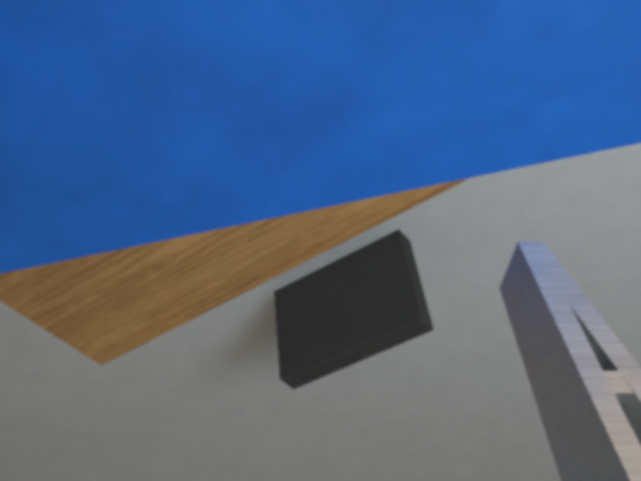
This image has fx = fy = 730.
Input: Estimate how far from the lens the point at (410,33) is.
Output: About 0.323 m from the camera.
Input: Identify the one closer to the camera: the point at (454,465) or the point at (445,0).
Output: That would be the point at (445,0).
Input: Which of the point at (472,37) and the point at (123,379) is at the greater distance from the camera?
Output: I think the point at (123,379).
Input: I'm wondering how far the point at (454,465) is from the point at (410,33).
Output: Best guess: 2.267 m.
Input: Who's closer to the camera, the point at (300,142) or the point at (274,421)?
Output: The nearer one is the point at (300,142).
